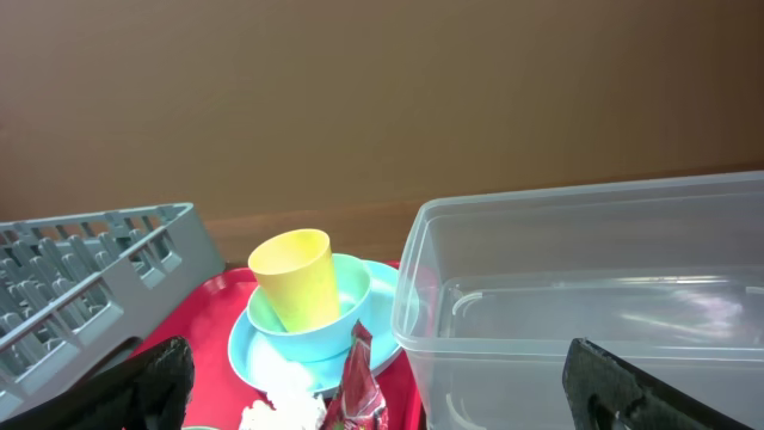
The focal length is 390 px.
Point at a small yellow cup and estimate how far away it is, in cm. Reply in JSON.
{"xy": [299, 272], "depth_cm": 31.8}
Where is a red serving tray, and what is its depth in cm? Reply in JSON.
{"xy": [199, 321], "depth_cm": 43.4}
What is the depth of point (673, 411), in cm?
6.1
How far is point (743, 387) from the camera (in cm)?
17.8
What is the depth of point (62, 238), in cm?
56.3
